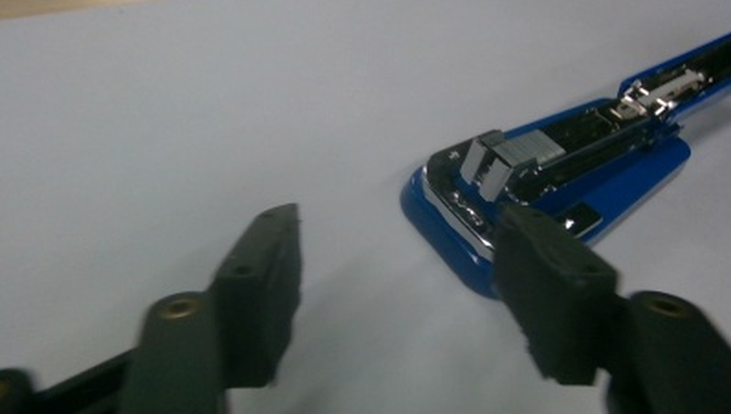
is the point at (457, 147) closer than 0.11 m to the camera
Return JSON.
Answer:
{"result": false}
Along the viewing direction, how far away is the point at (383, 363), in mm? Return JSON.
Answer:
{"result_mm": 113}
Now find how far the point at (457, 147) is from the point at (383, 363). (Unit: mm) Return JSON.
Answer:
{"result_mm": 80}
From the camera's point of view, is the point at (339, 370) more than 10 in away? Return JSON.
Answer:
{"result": false}
